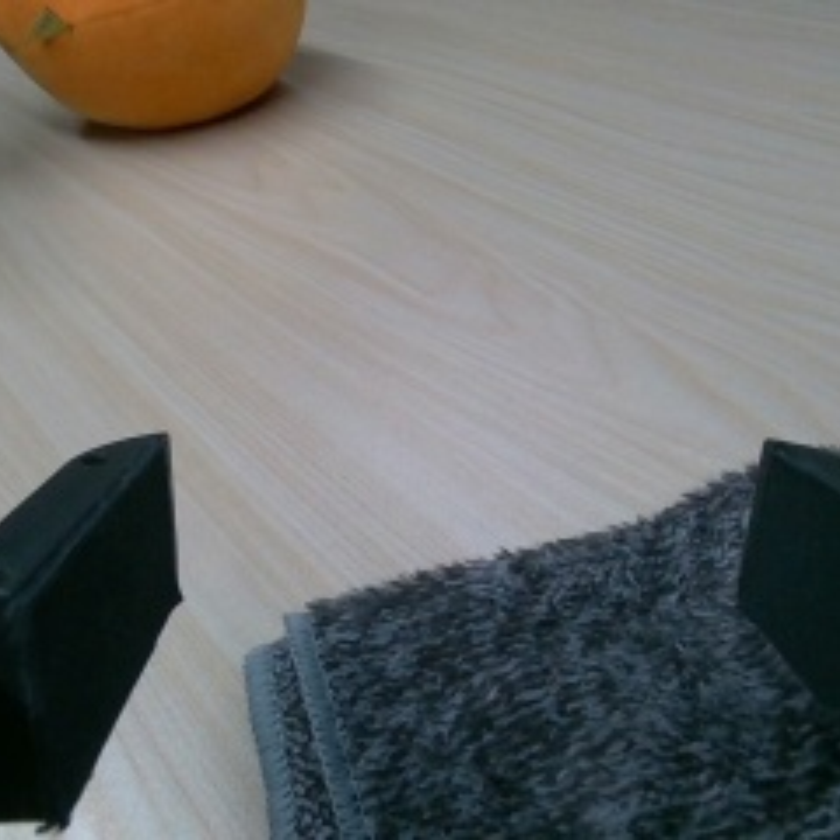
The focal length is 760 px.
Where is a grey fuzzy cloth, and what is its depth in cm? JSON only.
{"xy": [540, 691], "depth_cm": 13.6}
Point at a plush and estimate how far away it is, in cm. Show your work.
Pixel: (145, 61)
Edge pixels: (19, 64), (285, 64)
Size in the image = 285 − 19 = 266 px
Actual size ≈ 12.1 cm
Depth = focal length × actual size / size in the image = 760 × 12.1 / 266 = 34.6 cm
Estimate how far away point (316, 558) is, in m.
0.184
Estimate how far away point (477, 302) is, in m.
0.250
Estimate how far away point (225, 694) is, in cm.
16.2
